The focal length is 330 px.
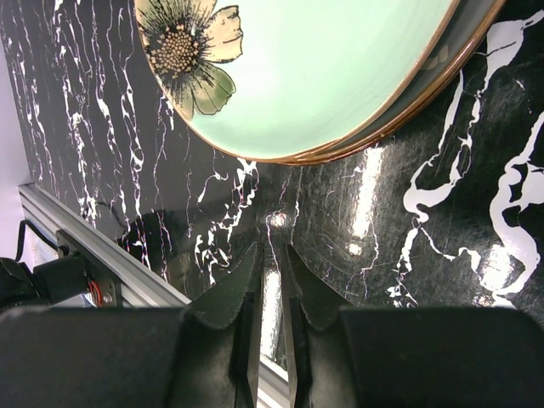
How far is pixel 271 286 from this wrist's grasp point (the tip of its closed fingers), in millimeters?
123

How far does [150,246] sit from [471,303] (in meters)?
0.319

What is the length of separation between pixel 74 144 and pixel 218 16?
1.147ft

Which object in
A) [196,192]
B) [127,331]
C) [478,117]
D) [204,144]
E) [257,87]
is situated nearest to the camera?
[127,331]

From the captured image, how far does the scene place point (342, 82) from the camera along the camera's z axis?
14.5 cm

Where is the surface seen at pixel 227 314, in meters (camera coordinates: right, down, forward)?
(-0.011, 0.024, 0.074)

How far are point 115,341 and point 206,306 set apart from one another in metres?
0.049

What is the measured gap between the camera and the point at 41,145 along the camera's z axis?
52.9 centimetres

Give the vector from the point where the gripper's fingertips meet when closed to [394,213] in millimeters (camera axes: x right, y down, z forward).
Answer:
(68, -16, 35)

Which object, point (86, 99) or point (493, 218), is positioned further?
point (86, 99)

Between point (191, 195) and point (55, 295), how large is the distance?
315 millimetres

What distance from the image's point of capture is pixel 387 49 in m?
0.127

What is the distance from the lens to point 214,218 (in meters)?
0.288

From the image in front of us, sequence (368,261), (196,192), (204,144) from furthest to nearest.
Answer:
(196,192) → (204,144) → (368,261)

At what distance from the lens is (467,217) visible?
16.1 centimetres

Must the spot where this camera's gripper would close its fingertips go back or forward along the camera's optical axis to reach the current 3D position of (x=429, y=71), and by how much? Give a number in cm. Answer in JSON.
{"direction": "back", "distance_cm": 2.7}

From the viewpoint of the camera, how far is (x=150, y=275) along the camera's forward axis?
1.296ft

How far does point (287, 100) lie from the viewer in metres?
0.168

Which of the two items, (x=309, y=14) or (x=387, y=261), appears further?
(x=387, y=261)

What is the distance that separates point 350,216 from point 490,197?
0.074 meters

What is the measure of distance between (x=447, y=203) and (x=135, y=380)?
0.546 ft

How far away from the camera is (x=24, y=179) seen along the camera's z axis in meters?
0.678

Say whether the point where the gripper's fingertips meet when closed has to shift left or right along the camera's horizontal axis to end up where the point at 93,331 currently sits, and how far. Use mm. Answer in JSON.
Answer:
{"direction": "left", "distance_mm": 16}

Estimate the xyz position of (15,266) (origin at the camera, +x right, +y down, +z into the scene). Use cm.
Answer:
(-35.0, 7.9, 44.4)

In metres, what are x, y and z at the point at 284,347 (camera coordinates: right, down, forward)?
(0.007, 0.115, 0.273)

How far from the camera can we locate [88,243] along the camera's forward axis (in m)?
0.496
